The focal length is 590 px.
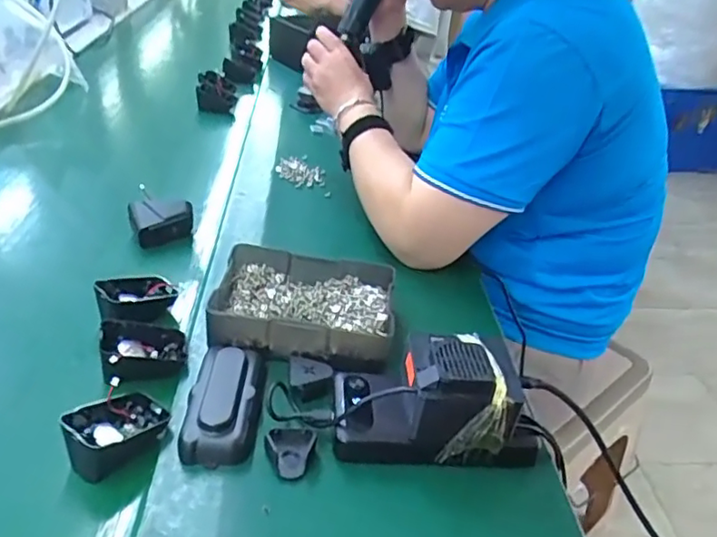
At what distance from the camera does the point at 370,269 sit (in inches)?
23.06

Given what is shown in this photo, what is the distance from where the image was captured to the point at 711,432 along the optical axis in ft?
4.702

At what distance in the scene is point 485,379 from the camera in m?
0.405

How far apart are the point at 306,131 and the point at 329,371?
60.8 centimetres

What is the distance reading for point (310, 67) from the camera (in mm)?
770

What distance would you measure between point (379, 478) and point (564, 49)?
42.1 cm

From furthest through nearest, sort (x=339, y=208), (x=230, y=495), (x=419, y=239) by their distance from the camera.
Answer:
(x=339, y=208), (x=419, y=239), (x=230, y=495)

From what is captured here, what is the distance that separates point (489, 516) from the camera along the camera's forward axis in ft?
1.355

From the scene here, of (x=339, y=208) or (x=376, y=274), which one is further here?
(x=339, y=208)

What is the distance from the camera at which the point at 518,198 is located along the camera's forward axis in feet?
1.965

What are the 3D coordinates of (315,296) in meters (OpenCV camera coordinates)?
(-0.042, 0.027, 0.576)

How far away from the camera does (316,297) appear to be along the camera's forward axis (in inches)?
22.66

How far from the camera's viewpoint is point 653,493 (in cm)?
126.8

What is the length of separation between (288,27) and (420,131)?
0.538 metres

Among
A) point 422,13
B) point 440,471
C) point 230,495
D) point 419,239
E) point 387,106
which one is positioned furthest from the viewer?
point 422,13

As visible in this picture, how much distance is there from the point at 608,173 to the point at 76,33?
1453 millimetres

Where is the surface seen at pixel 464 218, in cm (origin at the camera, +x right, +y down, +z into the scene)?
(11.1, -5.3, 62.0)

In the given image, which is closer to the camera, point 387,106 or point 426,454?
point 426,454

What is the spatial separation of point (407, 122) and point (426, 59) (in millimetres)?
760

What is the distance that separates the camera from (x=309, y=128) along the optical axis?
3.281ft

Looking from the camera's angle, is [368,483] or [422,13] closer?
[368,483]

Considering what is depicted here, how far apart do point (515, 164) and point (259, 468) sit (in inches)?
14.48

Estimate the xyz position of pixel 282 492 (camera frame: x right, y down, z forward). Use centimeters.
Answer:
(-5.2, 15.3, 40.4)
